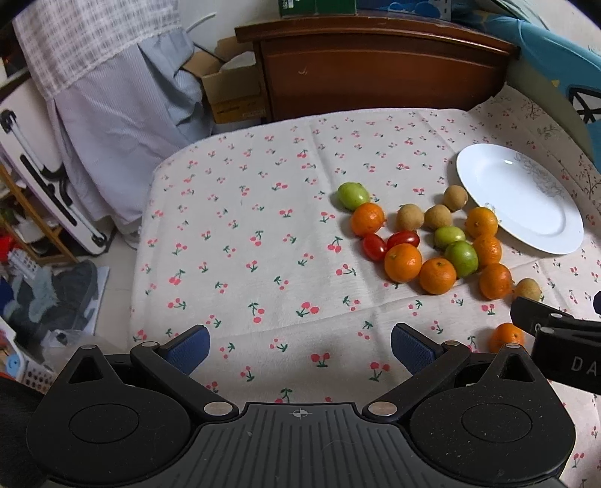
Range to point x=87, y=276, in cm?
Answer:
approx. 62.9 centimeters
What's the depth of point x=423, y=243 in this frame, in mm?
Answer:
approx. 252 millimeters
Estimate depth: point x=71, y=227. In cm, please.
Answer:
approx. 60.9 centimeters
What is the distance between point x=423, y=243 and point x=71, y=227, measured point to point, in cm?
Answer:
approx. 86.5 centimeters
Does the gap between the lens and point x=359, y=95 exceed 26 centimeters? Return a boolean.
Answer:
true
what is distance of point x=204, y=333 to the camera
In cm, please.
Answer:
approx. 13.3 centimeters
